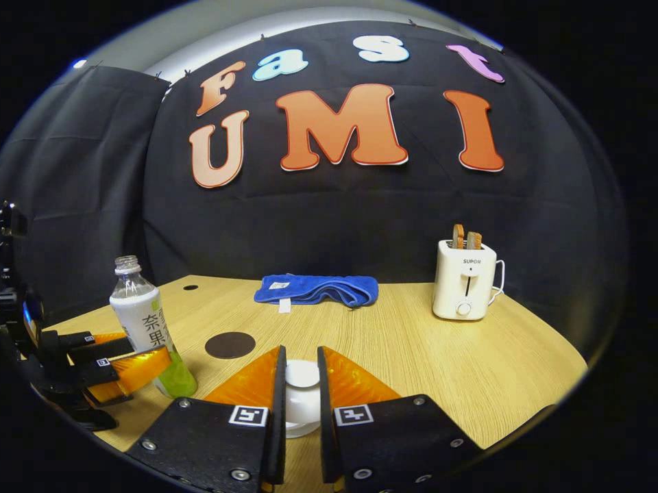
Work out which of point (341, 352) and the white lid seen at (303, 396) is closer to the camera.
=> The white lid seen at (303, 396)
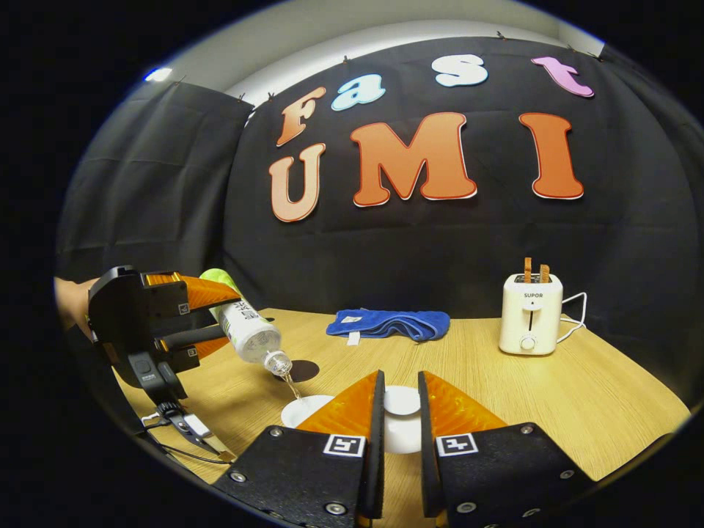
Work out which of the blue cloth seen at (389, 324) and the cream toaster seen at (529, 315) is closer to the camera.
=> The cream toaster
